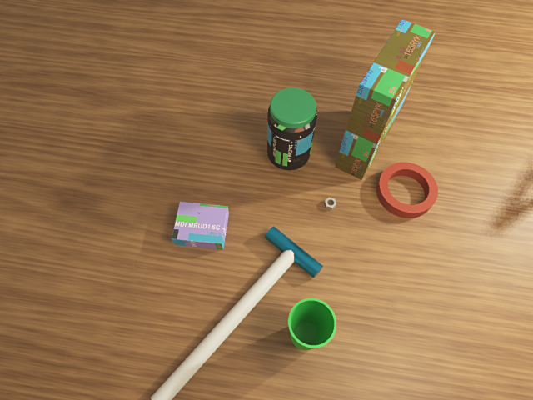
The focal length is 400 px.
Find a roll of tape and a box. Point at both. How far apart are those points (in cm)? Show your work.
Roll of tape: at (415, 174), depth ~ 76.6 cm
Box: at (201, 225), depth ~ 69.9 cm
Difference across the image ~ 40.8 cm
Depth difference = 76.6 - 69.9 = 6.7 cm
Distance = sqrt(difference across the image**2 + depth difference**2) = sqrt(40.8**2 + 6.7**2) = 41.3 cm
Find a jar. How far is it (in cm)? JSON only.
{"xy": [291, 127], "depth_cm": 66.7}
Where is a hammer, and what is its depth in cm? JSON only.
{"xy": [240, 310], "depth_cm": 63.6}
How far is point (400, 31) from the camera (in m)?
0.639
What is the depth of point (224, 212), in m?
0.710
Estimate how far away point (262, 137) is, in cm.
82.2
